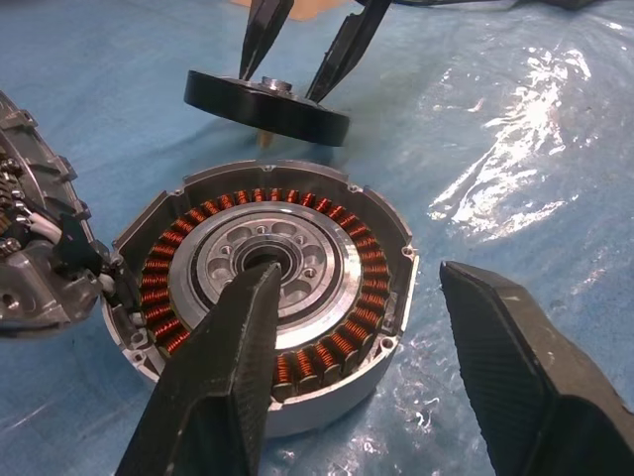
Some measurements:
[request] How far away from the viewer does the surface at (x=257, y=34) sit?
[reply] 18.3 centimeters
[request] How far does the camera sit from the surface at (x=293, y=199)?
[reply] 14.5 centimeters
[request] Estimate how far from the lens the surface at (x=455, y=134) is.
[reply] 23.4 centimeters
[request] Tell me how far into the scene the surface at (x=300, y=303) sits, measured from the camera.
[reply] 11.3 centimeters
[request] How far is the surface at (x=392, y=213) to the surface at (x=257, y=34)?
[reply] 11.6 centimeters
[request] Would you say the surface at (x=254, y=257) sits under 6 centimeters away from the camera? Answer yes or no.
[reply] No
